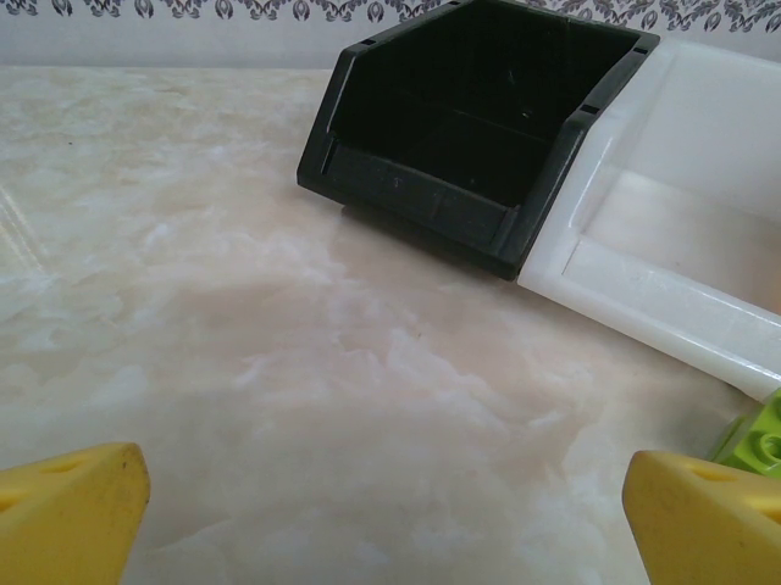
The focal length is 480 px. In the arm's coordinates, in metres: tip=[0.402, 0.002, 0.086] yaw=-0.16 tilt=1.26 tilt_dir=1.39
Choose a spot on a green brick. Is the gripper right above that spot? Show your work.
Green brick: at (759, 439)
Where the gripper would land: (367, 582)
Offset right in the picture ~ 0.119 m
Offset up in the picture ~ 0.033 m
Picture right, in the arm's axes = (cos(yaw), sin(yaw)) = (cos(-0.16), sin(-0.16)) = (0.987, -0.159)
Picture up, in the arm's axes = (-sin(yaw), cos(yaw)) = (0.159, 0.987)
Move = offset right * picture right + offset up * picture up = 0.119 * (0.987, -0.159) + 0.033 * (0.159, 0.987) = (0.123, 0.014) m
Target = tip + move = (0.402, 0.002) + (0.123, 0.014) = (0.525, 0.016) m
Distance to move = sqrt(0.123**2 + 0.014**2) = 0.124 m
Lined up (within 0.02 m)? 0.124 >= 0.02, so no
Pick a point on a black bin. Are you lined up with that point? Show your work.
Black bin: at (470, 122)
Where the gripper would land: (367, 582)
Offset right in the picture ~ 0.064 m
Offset up in the picture ~ 0.297 m
Picture right, in the arm's axes = (cos(yaw), sin(yaw)) = (cos(-0.16), sin(-0.16)) = (0.987, -0.159)
Picture up, in the arm's axes = (-sin(yaw), cos(yaw)) = (0.159, 0.987)
Move = offset right * picture right + offset up * picture up = 0.064 * (0.987, -0.159) + 0.297 * (0.159, 0.987) = (0.110, 0.283) m
Target = tip + move = (0.402, 0.002) + (0.110, 0.283) = (0.512, 0.285) m
Distance to move = sqrt(0.110**2 + 0.283**2) = 0.304 m
Lined up (within 0.02 m)? 0.304 >= 0.02, so no
